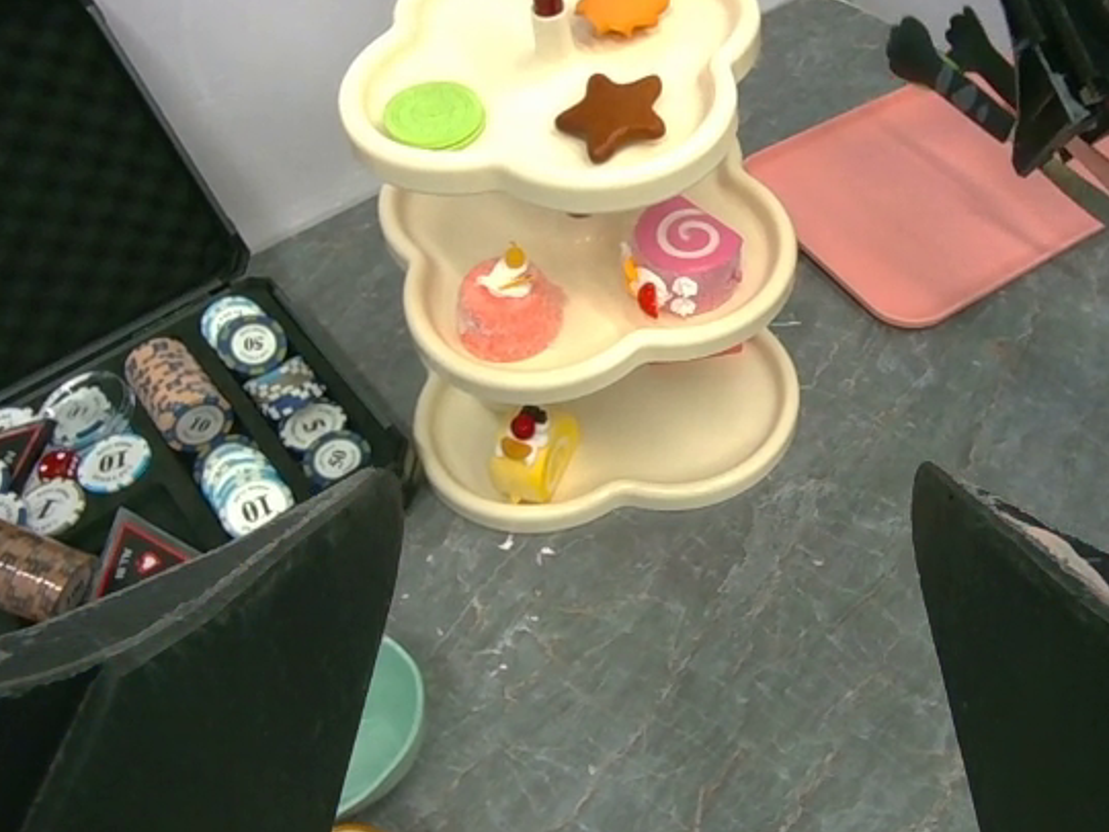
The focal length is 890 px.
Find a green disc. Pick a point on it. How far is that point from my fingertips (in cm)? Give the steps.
Where the fingertips would meet: pixel (652, 488), depth ≈ 14.9 cm
Green disc: pixel (435, 117), depth ≈ 39.0 cm
Forward = object depth − fingertip depth = 39.0 − 14.9 = 24.1 cm
Right of the fingertips ≈ -9.9 cm
Down from the fingertips ≈ -13.3 cm
Straight-line distance = √(forward² + right² + down²) = √(24.1² + (-9.9)² + (-13.3)²) = 29.3 cm
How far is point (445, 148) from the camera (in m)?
0.381
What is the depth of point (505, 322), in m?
0.447
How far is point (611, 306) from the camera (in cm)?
47.1
